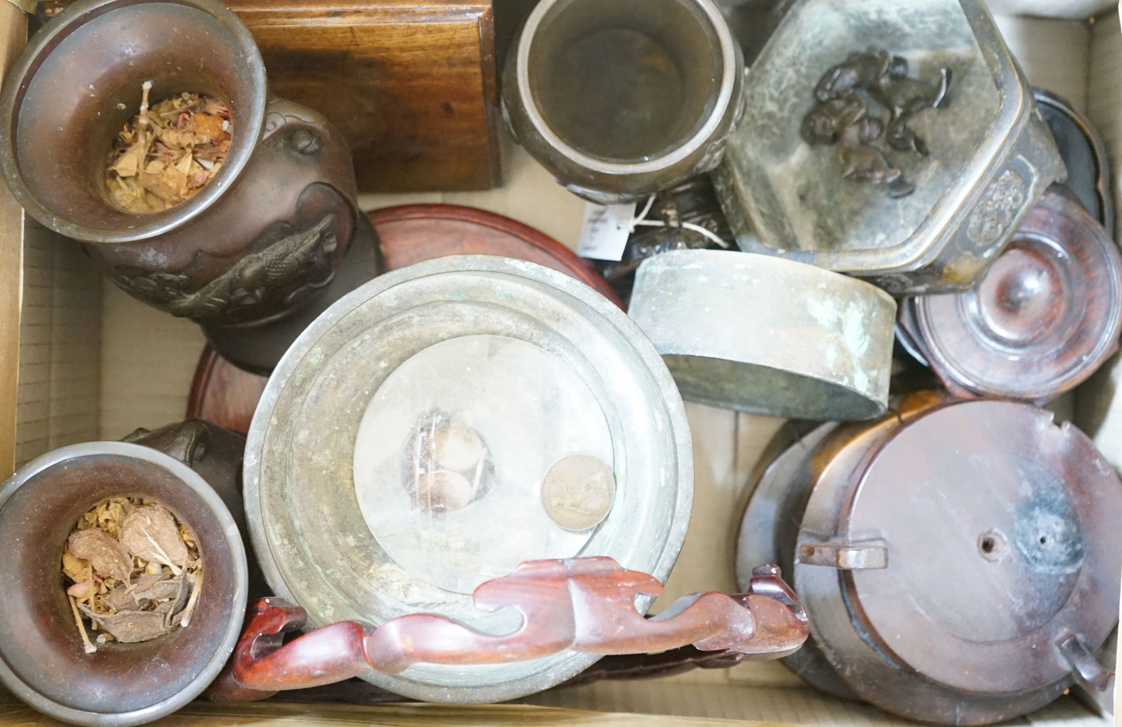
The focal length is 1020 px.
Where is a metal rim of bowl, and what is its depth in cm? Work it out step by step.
Location: (387, 285)
Edges: (249, 437), (690, 467)
Size in pixels = √((690 − 249)² + (467 − 437)²) = 442 px
Physical size ≈ 17.5 cm
Depth = focal length × physical size / size in pixels = 1020 × 17.5 / 442 = 40.4 cm
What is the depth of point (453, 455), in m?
0.479
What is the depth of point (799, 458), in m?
0.574
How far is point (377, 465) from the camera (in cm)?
47.8
